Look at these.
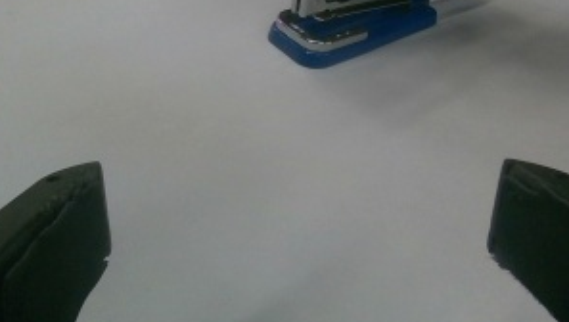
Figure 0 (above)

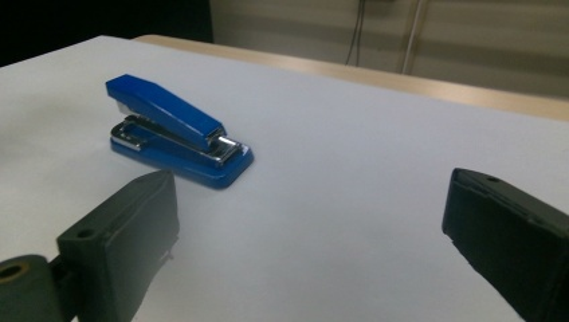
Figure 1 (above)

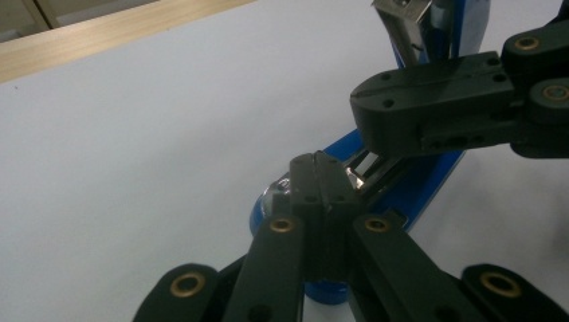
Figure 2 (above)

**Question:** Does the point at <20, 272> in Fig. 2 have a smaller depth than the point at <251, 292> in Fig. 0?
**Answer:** Yes

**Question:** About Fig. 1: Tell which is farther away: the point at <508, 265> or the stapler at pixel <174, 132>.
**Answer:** stapler at pixel <174, 132>

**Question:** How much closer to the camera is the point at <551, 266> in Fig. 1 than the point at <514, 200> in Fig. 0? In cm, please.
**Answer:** 2.5

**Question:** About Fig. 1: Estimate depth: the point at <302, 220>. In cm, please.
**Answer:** 19.8

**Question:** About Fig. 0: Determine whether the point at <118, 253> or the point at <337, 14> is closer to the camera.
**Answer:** point at <118, 253>

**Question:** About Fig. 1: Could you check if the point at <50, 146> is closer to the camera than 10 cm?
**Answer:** No

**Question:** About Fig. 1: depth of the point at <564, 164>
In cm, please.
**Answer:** 23.2

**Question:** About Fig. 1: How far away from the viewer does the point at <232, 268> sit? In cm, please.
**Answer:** 17.2

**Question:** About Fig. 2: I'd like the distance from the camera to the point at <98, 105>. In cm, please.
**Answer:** 17.8

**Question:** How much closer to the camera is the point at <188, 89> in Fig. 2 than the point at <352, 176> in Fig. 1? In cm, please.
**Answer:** 3.8

